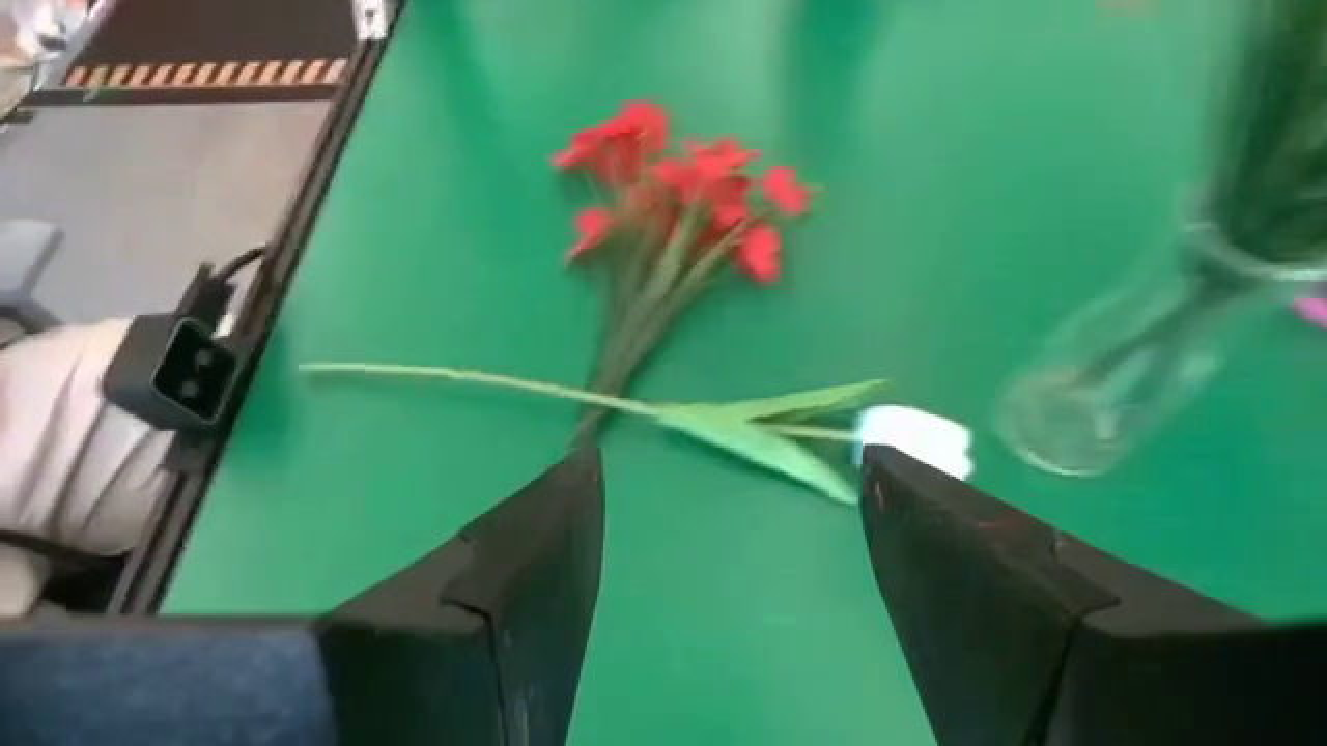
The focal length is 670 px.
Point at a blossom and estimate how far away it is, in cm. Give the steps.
Location: (784, 193)
Opposite edges: (767, 171), (805, 209)
Apparent size = √((805 - 767)² + (209 - 171)²) = 54 px
Physical size ≈ 2.9 cm
Distance = focal length · physical size / apparent size = 670 · 2.9 / 54 = 36.0 cm
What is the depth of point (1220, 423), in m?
0.318
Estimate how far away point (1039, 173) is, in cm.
39.9
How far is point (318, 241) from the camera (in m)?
0.411
